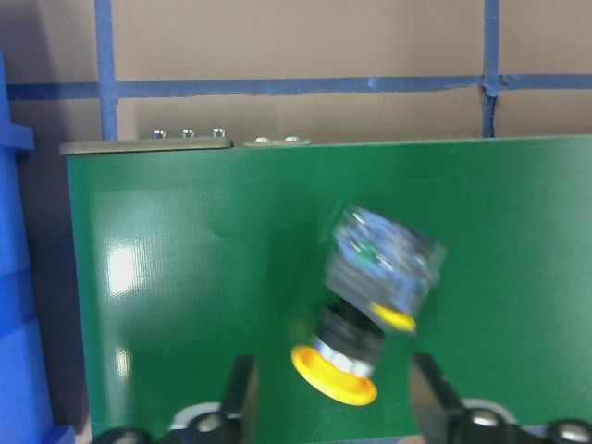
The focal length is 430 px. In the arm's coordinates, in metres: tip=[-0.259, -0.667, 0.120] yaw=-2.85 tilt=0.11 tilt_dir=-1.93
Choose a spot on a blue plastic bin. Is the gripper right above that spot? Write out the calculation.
Blue plastic bin: at (25, 409)
Going straight down, the gripper lands at: (320, 343)
Gap right in the image ≈ -0.165 m
Gap up in the image ≈ -0.049 m
Image right, in the arm's axes = (cos(yaw), sin(yaw)) = (cos(-2.85), sin(-2.85)) = (-0.958, -0.287)
Image up, in the arm's axes = (-sin(yaw), cos(yaw)) = (0.287, -0.958)
Move = gap right · image right + gap up · image up = -0.165 · (-0.958, -0.287) + (-0.049) · (0.287, -0.958) = (0.144, 0.094) m
New position = tip + move = (-0.259, -0.667) + (0.144, 0.094) = (-0.115, -0.573) m
Length of the move = √(0.144² + 0.094²) = 0.172 m
Lined up (within 0.02 m)? 0.172 ≥ 0.02, so no
